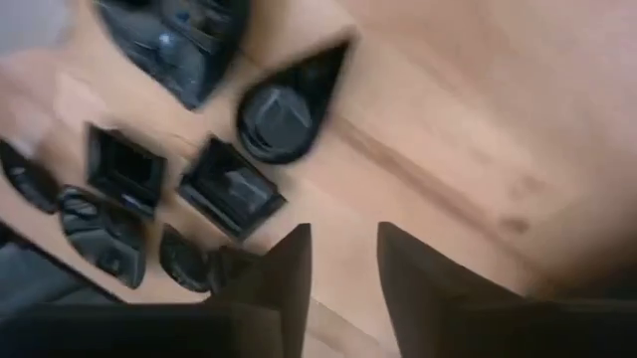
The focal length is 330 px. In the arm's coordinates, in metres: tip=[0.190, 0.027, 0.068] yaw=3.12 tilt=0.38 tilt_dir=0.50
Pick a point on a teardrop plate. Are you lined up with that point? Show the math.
Teardrop plate: at (284, 109)
Going straight down, the gripper lands at: (386, 141)
Gap right in the image ≈ -0.053 m
Gap up in the image ≈ 0.016 m
Image right, in the arm's axes = (cos(yaw), sin(yaw)) = (cos(3.12), sin(3.12)) = (-1.000, 0.022)
Image up, in the arm's axes = (-sin(yaw), cos(yaw)) = (-0.022, -1.000)
Move = gap right · image right + gap up · image up = -0.053 · (-1.000, 0.022) + 0.016 · (-0.022, -1.000) = (0.053, -0.017) m
New position = tip + move = (0.190, 0.027) + (0.053, -0.017) = (0.243, 0.010) m
Length of the move = √(0.053² + (-0.017)²) = 0.056 m
Lined up (within 0.02 m)? 0.056 ≥ 0.02, so no
